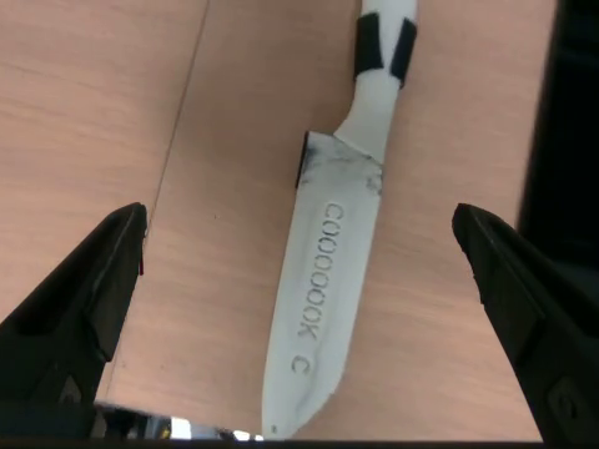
depth from camera for the spot at pixel (36, 241)
Reply in plain English.
Answer:
It's 21.8 centimeters away.
the spot at pixel (421, 304) further than 20 centimeters from cam
Answer:
yep
please estimate depth for the spot at pixel (281, 205)
Reply in plain English.
Answer:
Around 23.6 centimeters.
Measure how far the spot at pixel (281, 205) and the spot at pixel (454, 263) are from each other. Reply in plain English.
Answer:
About 10.7 centimeters.
